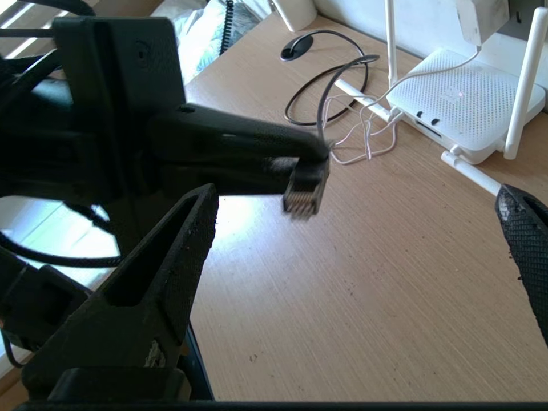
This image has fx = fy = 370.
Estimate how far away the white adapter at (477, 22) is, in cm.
38.6
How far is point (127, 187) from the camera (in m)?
0.163
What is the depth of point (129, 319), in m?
0.067
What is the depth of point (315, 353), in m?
0.419
